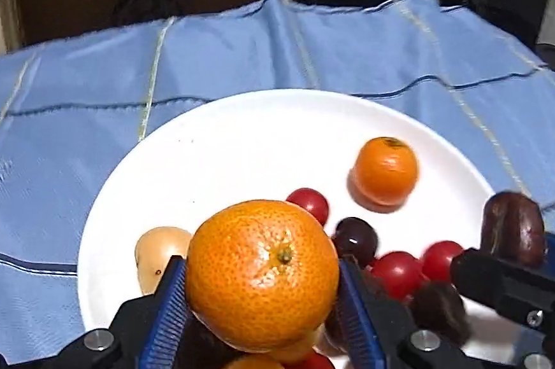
(1) Is the measured width of the round orange mandarin @ (264, 276) above 8.4 cm?
(A) Yes
(B) No
Solution: B
(2) If the wide white plate @ (165, 158) is the reference, is the round orange mandarin @ (264, 276) farther from the camera or closer?
(A) closer
(B) farther
Solution: A
(3) Which direction, right or left, gets the wide white plate @ (165, 158) over to the round orange mandarin @ (264, 276)?
(A) right
(B) left
Solution: A
(4) Should the wide white plate @ (165, 158) go down or up in the frame in order to reach the round orange mandarin @ (264, 276)?
(A) down
(B) up
Solution: A
